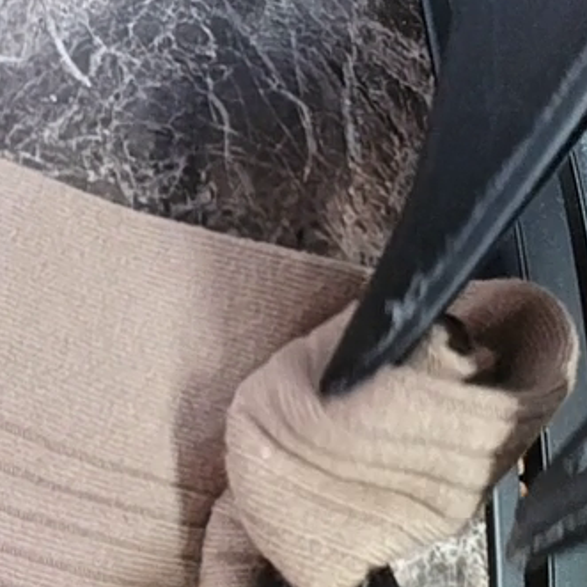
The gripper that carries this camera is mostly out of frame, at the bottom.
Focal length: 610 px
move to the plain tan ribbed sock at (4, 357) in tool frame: left by 53 millimeters; up by 35 millimeters; forward by 13 millimeters
